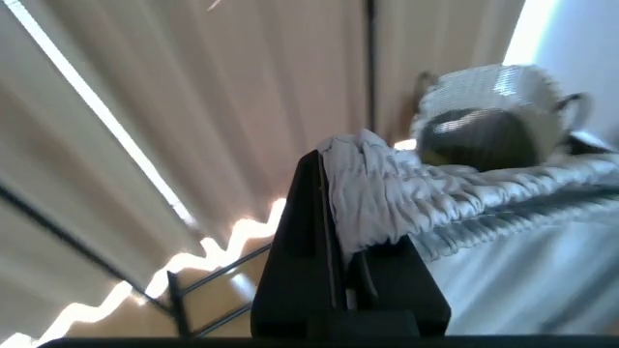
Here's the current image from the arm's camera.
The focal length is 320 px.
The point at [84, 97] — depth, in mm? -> 660 mm
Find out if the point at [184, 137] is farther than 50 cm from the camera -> Yes
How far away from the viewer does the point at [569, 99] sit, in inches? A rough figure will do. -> 30 in
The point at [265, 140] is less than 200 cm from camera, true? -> Yes
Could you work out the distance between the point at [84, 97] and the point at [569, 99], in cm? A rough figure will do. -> 109 cm
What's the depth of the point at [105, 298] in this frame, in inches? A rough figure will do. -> 44 in
